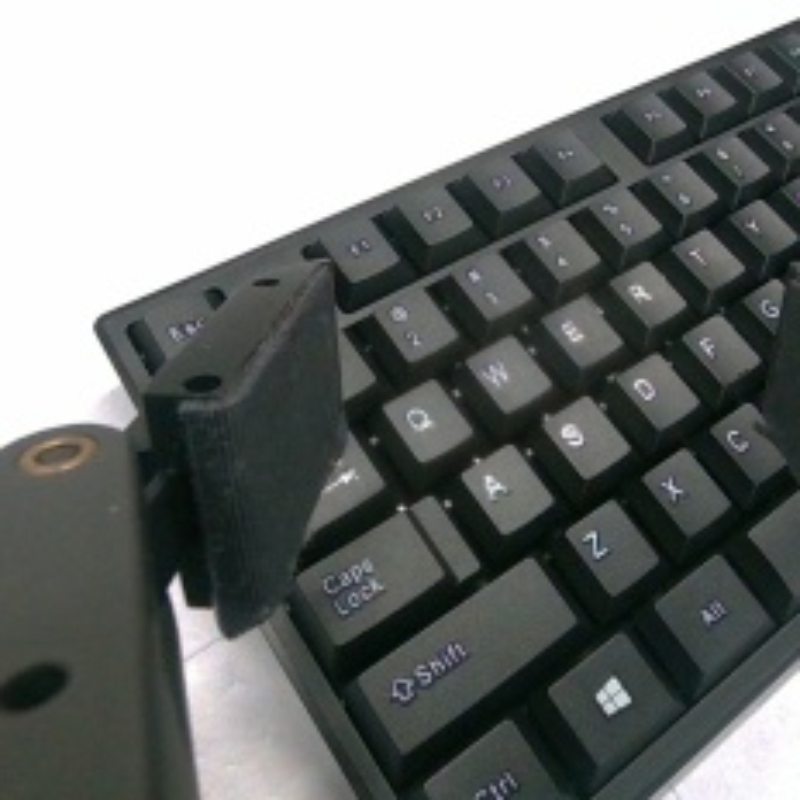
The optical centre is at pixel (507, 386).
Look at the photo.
Input: The camera defines the axes x right, y down, z forward. What's the position of the key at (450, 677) relative to it in cm?
Output: [-0.9, 4.7, 11.9]
